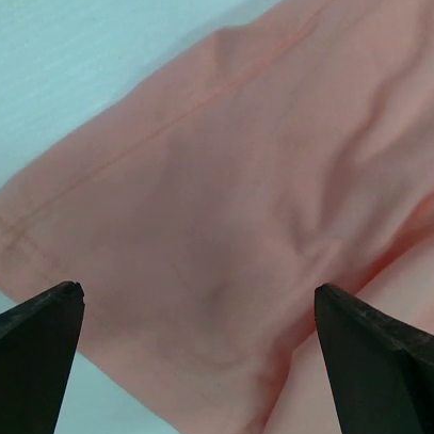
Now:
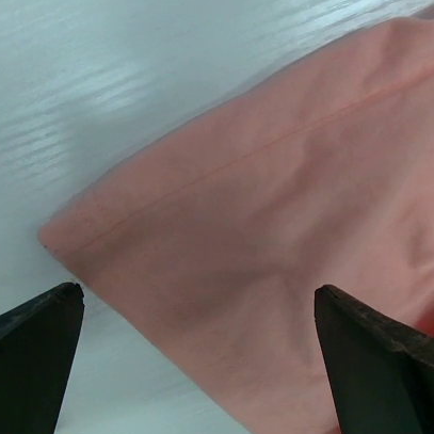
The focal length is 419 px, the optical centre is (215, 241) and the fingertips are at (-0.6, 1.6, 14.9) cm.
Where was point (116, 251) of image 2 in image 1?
[17, 252]
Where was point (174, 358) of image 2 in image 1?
[92, 358]
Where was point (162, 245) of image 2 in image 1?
[59, 245]
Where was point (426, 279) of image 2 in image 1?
[314, 262]
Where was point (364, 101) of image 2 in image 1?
[209, 101]
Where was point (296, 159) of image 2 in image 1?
[163, 156]
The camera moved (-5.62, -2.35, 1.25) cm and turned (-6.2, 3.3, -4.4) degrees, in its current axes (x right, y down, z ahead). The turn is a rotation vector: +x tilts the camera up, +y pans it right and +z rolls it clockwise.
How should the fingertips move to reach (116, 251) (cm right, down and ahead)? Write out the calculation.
Same point in image 1: (17, 252)
Lens distortion: small
With the camera's turn undone = (17, 252) rotated by (6.2, -3.3, 4.4) degrees = (-13, 190)
Parallax in x = -13 - 116 = -129 px
Pixels from centre = -13 - 215 = -228 px
Depth = (focal length * move right - pixels from centre * move ahead) / parallax = (419 * (-5.62) - (-228) * 1.25) / (-129) = (-2354.78 - (-285)) / (-129) = -2069.78 / (-129) = 16.0 cm
Right of the camera = (x - centre x) * depth / focal length = (116 - 215) * 16.0 / 419 = -3.8 cm
Down from the camera = (y - centre y) * depth / focal length = (251 - 241) * 16.0 / 419 = 0.4 cm
Offset = (right, down, depth) - fingertips = (-3.8, 0.4, 16.0) - (-0.6, 1.6, 14.9) = (-3.2, -1.2, 1.1) cm
Between the fingers? no
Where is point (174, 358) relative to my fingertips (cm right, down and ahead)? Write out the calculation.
Same point in image 1: (92, 358)
Lens distortion: small
With the camera's turn undone = (92, 358) rotated by (6.2, -3.3, 4.4) degrees = (62, 302)
Parallax in x = 62 - 174 = -112 px
Pixels from centre = 62 - 215 = -153 px
Depth = (focal length * move right - pixels from centre * move ahead) / parallax = (419 * (-5.62) - (-153) * 1.25) / (-112) = (-2354.78 - (-191.25)) / (-112) = -2163.53 / (-112) = 19.3 cm
Right of the camera = (x - centre x) * depth / focal length = (174 - 215) * 19.3 / 419 = -1.9 cm
Down from the camera = (y - centre y) * depth / focal length = (358 - 241) * 19.3 / 419 = 5.4 cm
Offset = (right, down, depth) - fingertips = (-1.9, 5.4, 19.3) - (-0.6, 1.6, 14.9) = (-1.3, 3.8, 4.4) cm
Between the fingers? no
